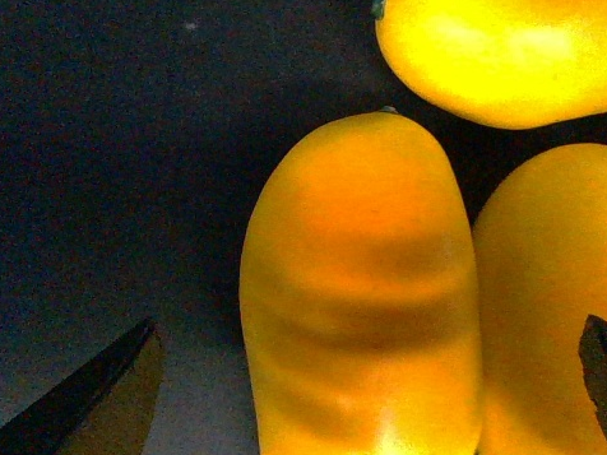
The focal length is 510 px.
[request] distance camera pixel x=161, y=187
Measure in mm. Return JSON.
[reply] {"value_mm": 159}
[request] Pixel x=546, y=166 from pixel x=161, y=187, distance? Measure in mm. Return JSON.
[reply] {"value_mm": 112}
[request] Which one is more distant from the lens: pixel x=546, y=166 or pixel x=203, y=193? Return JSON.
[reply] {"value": "pixel x=203, y=193"}
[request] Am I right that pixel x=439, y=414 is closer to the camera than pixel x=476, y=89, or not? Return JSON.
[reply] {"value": true}
